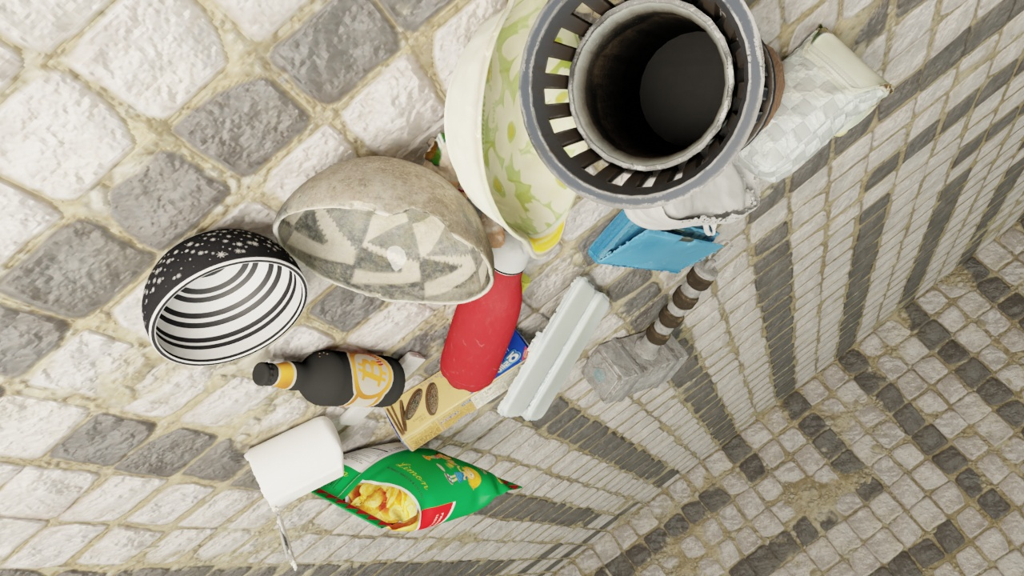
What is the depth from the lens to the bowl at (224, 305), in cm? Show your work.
Edges: (142, 297), (306, 297)
Real size parallel to the image plane ≈ 12.8 cm
Size in the image = 306 − 142 = 164 px
Focal length ≈ 730 px
Distance from the camera = focal length × real size ÷ size in the image = 730 × 12.8 ÷ 164 = 57.0 cm
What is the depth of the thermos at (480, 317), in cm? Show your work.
Edges: (516, 238), (456, 388)
Real size parallel to the image plane ≈ 18.5 cm
Size in the image = √((516 − 456)² + (388 − 238)²) = 162 px
Distance from the camera = focal length × real size ÷ size in the image = 730 × 18.5 ÷ 162 = 83.4 cm
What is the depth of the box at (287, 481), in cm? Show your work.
Edges: (246, 451), (296, 570)
Real size parallel to the image plane ≈ 14.8 cm
Size in the image = √((296 − 246)² + (570 − 451)²) = 129 px
Distance from the camera = focal length × real size ÷ size in the image = 730 × 14.8 ÷ 129 = 83.8 cm
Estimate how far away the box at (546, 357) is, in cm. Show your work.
Edges: (591, 283), (509, 417)
Real size parallel to the image plane ≈ 21.3 cm
Size in the image = √((591 − 509)² + (417 − 283)²) = 157 px
Distance from the camera = focal length × real size ÷ size in the image = 730 × 21.3 ÷ 157 = 99.0 cm
